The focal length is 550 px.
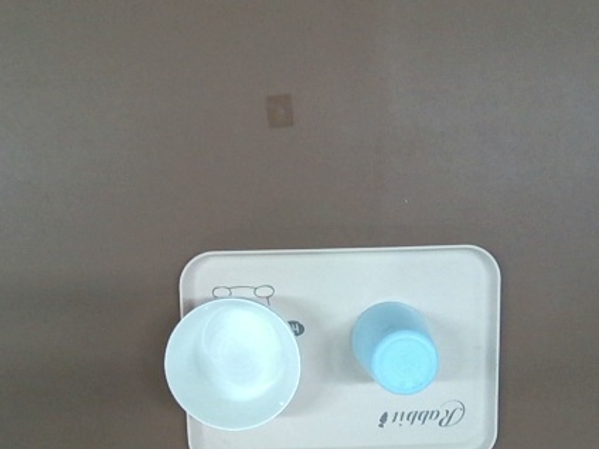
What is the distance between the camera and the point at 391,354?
1.463ft

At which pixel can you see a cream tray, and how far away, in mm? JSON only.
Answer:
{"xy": [334, 279], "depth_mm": 527}

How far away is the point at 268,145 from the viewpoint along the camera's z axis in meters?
0.522

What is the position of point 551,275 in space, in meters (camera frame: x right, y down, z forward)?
(0.245, 0.050, 0.531)

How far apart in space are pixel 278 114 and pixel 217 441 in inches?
12.76

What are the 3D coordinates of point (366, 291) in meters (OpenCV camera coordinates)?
(0.064, 0.065, 0.528)

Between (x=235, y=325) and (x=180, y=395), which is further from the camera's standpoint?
(x=235, y=325)

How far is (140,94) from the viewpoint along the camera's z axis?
1.700 feet

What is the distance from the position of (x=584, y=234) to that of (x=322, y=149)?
0.266m

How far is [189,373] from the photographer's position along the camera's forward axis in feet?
1.624

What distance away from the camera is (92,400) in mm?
529

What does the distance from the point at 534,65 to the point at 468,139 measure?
9.0 cm

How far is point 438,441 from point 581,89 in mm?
364

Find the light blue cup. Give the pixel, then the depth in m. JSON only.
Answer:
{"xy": [395, 346], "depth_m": 0.446}

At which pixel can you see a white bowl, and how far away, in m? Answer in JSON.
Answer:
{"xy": [232, 364], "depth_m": 0.513}

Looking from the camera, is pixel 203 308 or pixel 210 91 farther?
pixel 210 91

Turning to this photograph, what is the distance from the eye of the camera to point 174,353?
18.89 inches

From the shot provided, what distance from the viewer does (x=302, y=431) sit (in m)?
0.532

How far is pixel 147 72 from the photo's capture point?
518 mm
